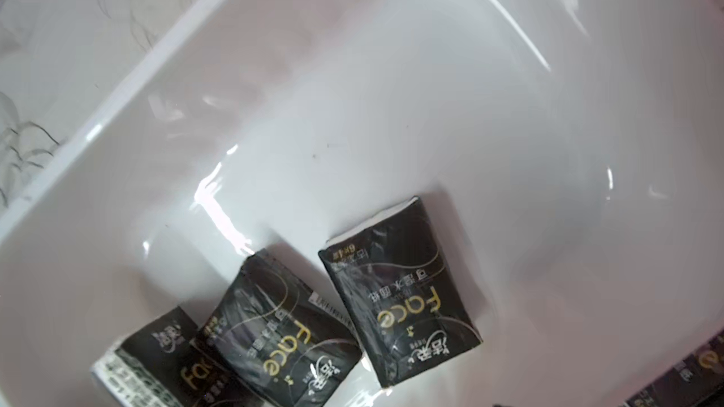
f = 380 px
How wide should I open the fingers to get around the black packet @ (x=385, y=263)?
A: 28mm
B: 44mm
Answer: B
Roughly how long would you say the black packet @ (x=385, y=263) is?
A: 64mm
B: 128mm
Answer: A
